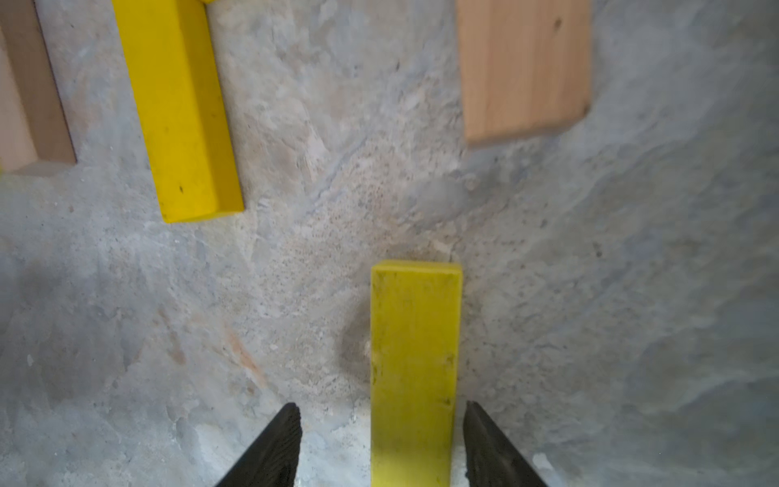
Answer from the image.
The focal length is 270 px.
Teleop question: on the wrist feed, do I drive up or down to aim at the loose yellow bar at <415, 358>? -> up
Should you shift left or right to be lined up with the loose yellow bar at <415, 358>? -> right
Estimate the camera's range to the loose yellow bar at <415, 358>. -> 89 mm
